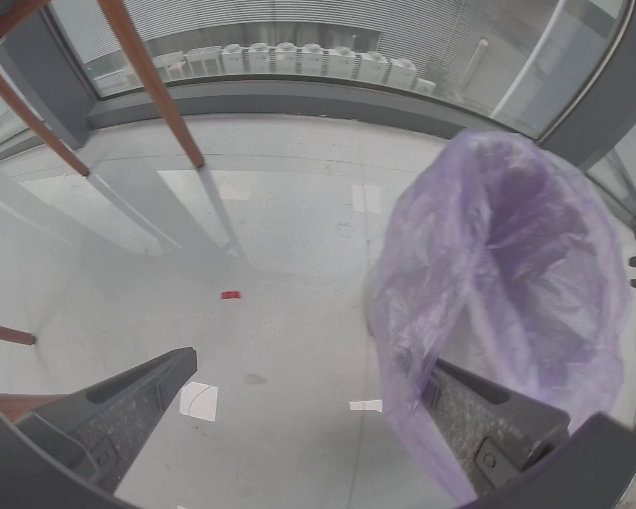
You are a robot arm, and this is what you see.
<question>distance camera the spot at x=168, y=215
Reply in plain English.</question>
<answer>The spot at x=168, y=215 sits about 34.3 centimetres away.</answer>
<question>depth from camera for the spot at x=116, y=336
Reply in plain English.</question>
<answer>Roughly 26.2 centimetres from the viewpoint.</answer>
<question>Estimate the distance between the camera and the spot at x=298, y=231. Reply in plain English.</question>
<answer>Roughly 36.1 centimetres from the viewpoint.</answer>
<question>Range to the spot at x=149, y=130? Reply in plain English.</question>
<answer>Around 40.9 centimetres.</answer>
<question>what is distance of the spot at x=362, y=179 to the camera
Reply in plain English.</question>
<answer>Its depth is about 41.2 centimetres.</answer>
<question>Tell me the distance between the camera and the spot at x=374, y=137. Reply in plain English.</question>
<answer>Its depth is about 45.8 centimetres.</answer>
